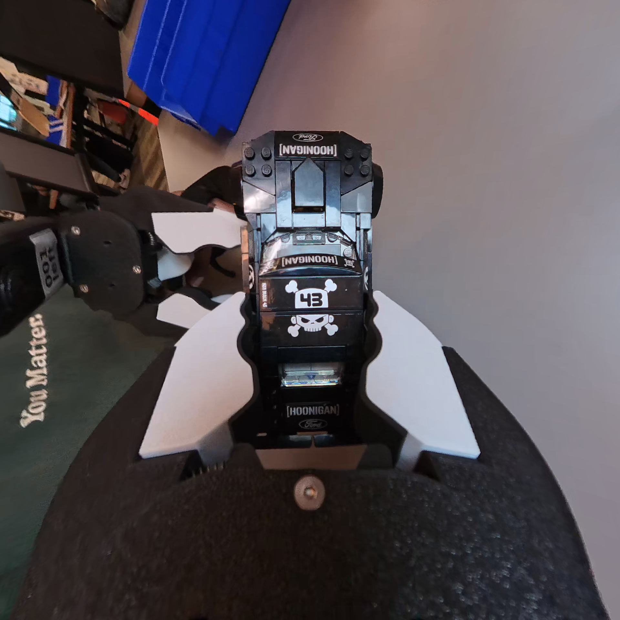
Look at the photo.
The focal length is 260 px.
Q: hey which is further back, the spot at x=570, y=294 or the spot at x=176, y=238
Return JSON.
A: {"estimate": "spot at x=176, y=238"}
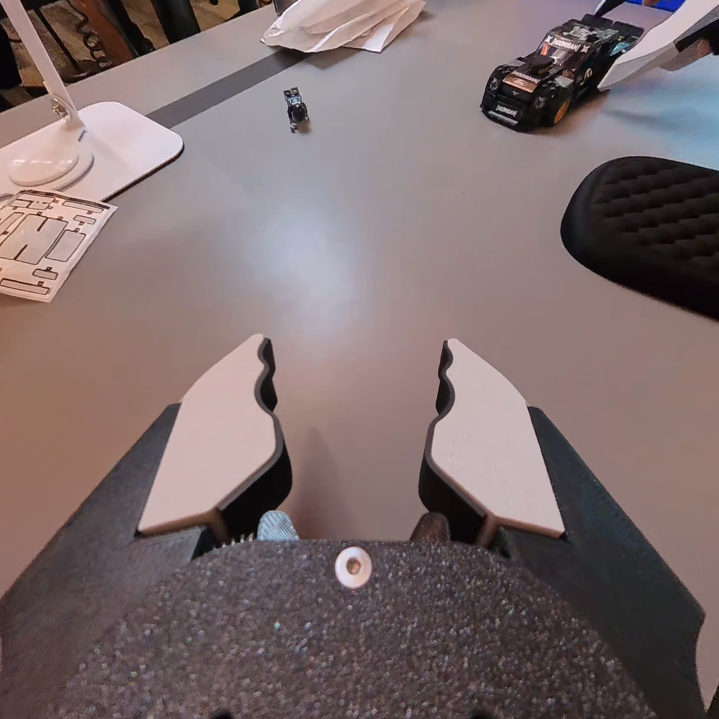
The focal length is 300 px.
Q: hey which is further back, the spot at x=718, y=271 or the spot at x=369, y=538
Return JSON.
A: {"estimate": "spot at x=718, y=271"}
